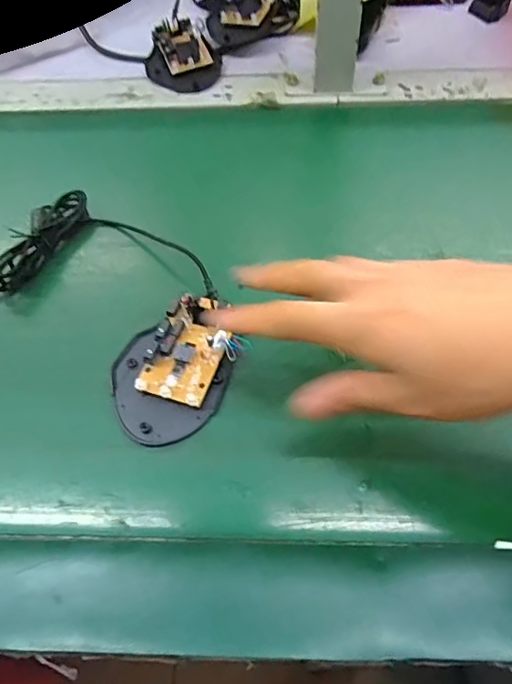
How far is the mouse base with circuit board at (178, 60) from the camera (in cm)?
53.0
